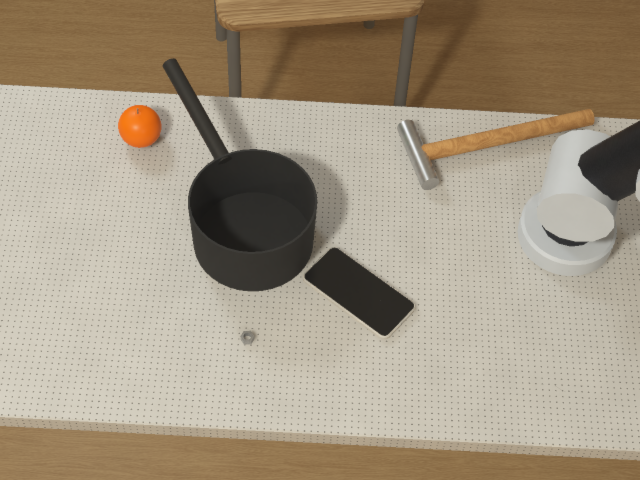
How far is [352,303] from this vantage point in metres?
1.64

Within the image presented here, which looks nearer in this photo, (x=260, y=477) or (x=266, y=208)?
(x=266, y=208)

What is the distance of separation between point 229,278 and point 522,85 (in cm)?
163.9

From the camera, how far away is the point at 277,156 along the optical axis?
5.483ft

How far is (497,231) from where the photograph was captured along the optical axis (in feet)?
5.66

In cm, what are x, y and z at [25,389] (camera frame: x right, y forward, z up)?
(-37.2, 156.5, -18.9)

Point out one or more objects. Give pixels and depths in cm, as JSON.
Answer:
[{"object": "pot", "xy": [246, 208], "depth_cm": 172.9}, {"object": "hammer", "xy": [480, 141], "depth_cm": 178.6}]

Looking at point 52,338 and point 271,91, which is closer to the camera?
point 52,338

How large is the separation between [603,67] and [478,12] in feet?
1.16

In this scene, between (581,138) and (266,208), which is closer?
(581,138)

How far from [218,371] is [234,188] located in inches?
10.97

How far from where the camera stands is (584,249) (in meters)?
1.67

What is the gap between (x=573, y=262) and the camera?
5.447ft

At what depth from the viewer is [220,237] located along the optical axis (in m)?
1.70

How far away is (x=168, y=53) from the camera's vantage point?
3112 millimetres

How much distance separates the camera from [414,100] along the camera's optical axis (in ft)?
10.01

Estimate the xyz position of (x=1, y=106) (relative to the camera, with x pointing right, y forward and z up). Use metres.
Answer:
(-0.468, 1.823, 0.196)

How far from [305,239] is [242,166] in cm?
15.3
